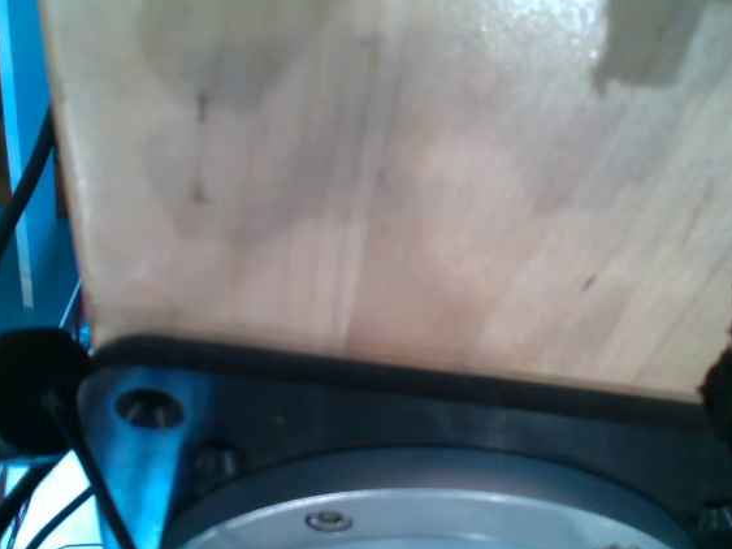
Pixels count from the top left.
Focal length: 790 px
1. Any idea how far the point at x=655, y=333 is from the black base plate located at x=454, y=400?
3.4 centimetres
2. Camera distance of the black base plate located at x=454, y=400?
13.5 centimetres
3. Estimate the camera's range to the point at x=655, y=333.
12.9 centimetres
